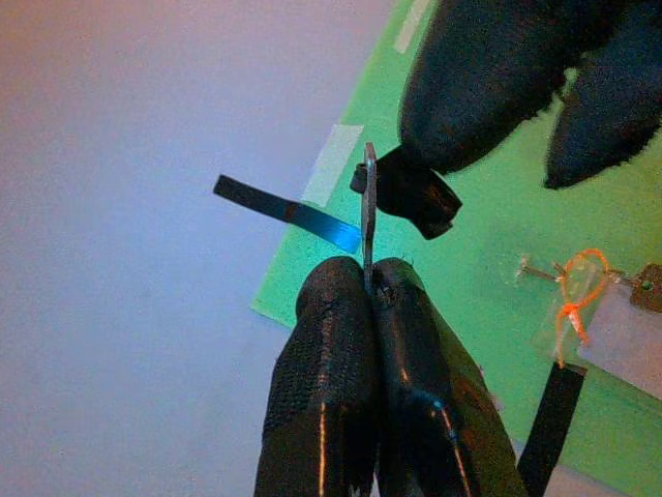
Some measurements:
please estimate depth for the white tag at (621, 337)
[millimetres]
248 mm
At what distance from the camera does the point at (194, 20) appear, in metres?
0.386 m
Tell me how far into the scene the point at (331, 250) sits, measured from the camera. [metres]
0.315 m
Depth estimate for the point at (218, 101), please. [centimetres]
36.0 cm
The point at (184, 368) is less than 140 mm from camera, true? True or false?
false
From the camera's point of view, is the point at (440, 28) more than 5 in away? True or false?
false
